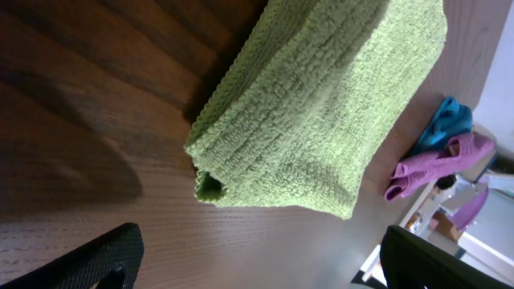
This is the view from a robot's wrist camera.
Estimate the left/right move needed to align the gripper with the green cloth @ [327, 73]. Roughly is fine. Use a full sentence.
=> Relative to the jaws, the side-to-side position of the green cloth is 26 millimeters to the right.
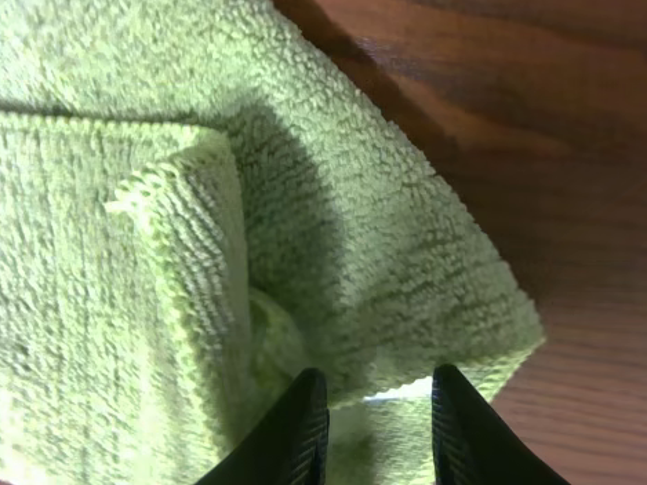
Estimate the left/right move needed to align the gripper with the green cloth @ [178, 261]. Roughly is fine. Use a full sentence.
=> Relative to the jaws, the side-to-side position of the green cloth is 38 millimeters to the left.
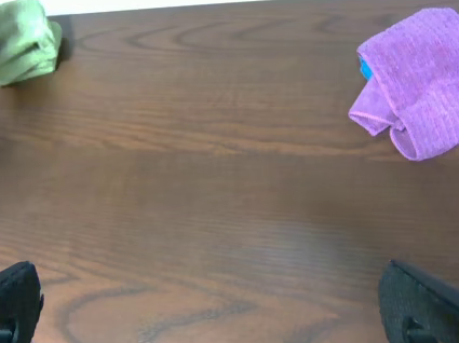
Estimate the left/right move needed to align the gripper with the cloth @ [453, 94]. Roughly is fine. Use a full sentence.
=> Relative to the jaws, the side-to-side position of the cloth @ [453, 94] is 272 millimeters to the right.
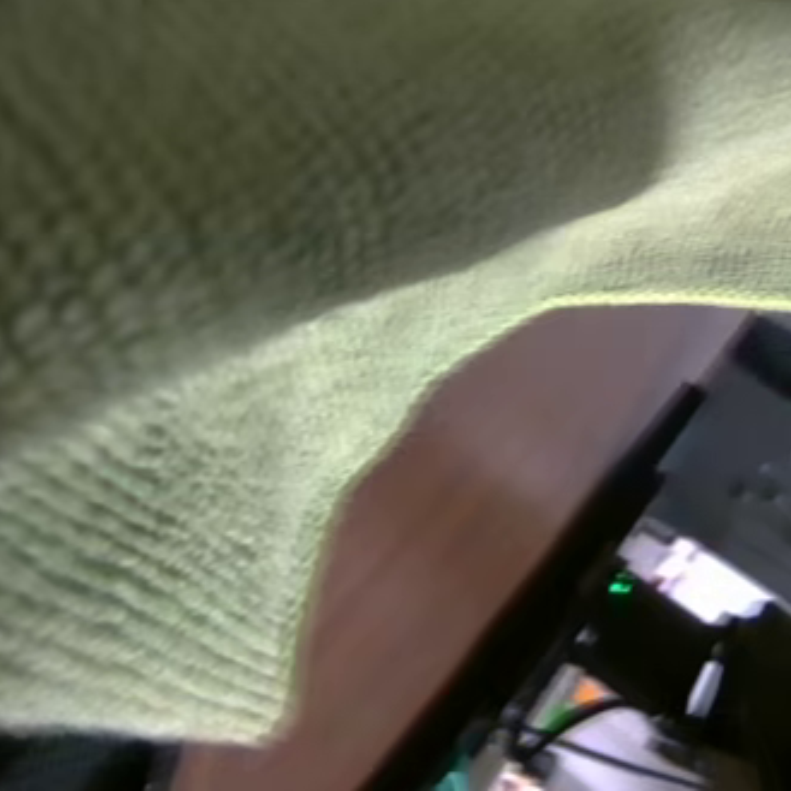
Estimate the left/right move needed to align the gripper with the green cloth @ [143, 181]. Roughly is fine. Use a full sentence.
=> Relative to the jaws, the side-to-side position of the green cloth @ [143, 181] is 21 millimeters to the left.
